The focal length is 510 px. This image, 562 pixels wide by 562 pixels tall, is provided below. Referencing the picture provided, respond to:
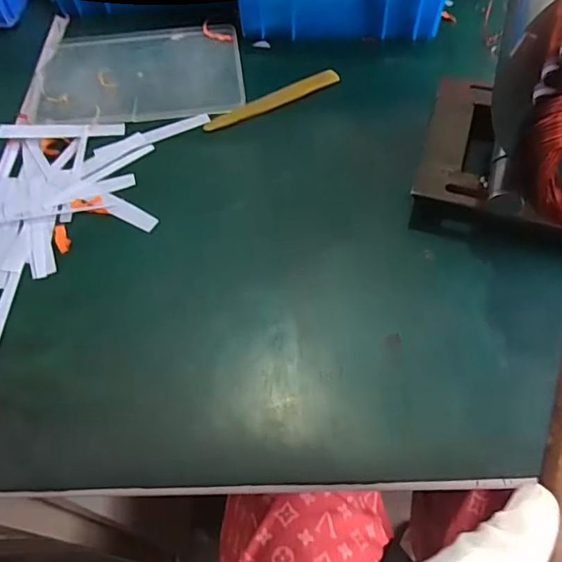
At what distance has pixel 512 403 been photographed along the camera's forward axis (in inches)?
11.76

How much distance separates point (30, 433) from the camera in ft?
0.964

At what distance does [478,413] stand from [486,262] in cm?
10.2

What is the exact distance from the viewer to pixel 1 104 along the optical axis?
43.6 cm

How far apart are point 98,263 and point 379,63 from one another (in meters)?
0.304

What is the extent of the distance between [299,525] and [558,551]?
292mm

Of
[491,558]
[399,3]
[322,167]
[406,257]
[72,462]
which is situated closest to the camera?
[491,558]

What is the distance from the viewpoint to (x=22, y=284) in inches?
13.61

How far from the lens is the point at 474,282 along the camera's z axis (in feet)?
1.107

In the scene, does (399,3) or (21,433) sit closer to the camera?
(21,433)

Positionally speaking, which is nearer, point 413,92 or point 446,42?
point 413,92

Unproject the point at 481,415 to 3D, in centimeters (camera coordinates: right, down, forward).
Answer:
(11.9, 8.0, 30.0)

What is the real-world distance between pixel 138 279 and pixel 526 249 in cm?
26.0

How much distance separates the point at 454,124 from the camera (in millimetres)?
375

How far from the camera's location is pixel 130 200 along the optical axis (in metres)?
0.382

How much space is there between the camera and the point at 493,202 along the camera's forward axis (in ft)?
1.082

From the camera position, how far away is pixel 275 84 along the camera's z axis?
450 mm

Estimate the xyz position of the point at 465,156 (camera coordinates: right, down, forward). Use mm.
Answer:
(130, -88, 356)

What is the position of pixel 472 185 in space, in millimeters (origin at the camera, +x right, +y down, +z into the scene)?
(130, -64, 342)

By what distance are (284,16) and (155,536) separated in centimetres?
89.1

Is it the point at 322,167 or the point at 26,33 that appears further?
the point at 26,33

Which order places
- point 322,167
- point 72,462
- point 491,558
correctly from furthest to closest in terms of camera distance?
point 322,167 > point 72,462 > point 491,558

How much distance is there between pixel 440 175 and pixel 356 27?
0.208m
